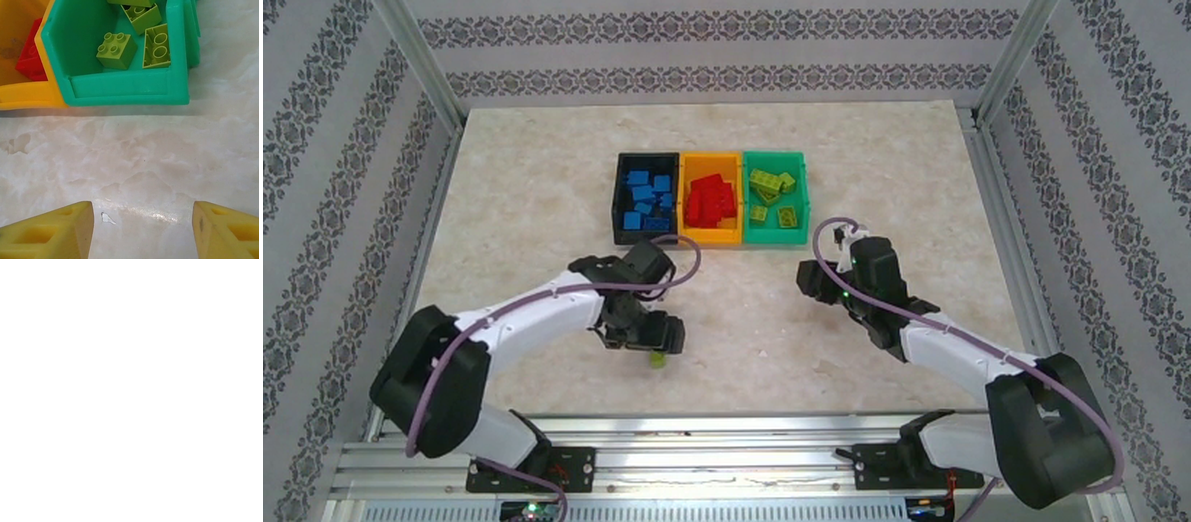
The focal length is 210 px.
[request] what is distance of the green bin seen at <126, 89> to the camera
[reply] About 0.176 m.
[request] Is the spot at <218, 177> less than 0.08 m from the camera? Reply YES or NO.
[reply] NO.
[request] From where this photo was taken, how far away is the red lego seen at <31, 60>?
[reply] About 0.238 m.
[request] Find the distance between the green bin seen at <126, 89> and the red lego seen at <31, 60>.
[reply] About 0.128 m.
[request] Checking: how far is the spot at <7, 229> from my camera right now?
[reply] About 0.068 m.
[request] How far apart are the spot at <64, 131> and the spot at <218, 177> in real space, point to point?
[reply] About 0.171 m.
